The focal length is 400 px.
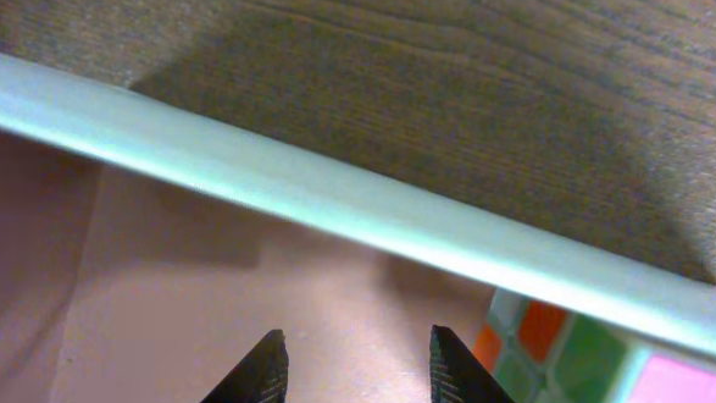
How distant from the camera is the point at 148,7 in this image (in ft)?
0.36

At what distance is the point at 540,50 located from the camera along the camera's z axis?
0.11 meters

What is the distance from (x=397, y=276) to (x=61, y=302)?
105 millimetres

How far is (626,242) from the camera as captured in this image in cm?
12.0

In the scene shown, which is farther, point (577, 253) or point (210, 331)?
point (210, 331)

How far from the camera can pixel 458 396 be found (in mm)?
66

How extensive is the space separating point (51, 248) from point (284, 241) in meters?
0.07

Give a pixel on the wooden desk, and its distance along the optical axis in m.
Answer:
(448, 86), 0.114 m

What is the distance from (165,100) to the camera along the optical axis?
4.49 inches

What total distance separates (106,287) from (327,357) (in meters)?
0.07

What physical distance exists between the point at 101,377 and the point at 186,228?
58 millimetres

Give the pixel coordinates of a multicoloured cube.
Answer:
(570,359)

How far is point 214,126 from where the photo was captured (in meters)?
0.11

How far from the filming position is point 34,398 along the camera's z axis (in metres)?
0.12

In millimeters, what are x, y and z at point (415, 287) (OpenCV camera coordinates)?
(17, 26, 120)

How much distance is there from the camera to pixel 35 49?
11.2cm

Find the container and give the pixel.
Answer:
(327,189)

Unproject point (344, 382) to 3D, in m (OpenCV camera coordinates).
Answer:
(-0.004, 0.057, 0.124)
